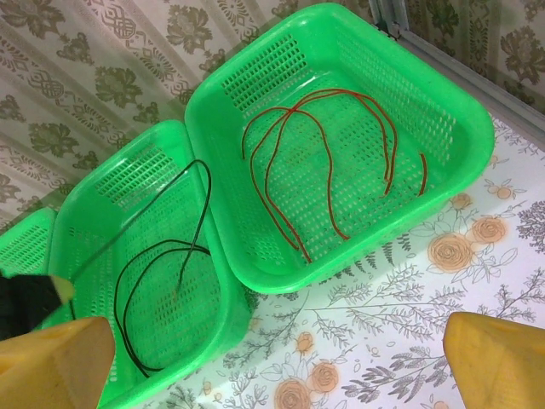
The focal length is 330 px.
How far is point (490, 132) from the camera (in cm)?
26.4
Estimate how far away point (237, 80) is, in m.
0.51
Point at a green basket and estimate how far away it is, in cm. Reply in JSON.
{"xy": [322, 47], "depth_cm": 50.1}
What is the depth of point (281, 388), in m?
0.34
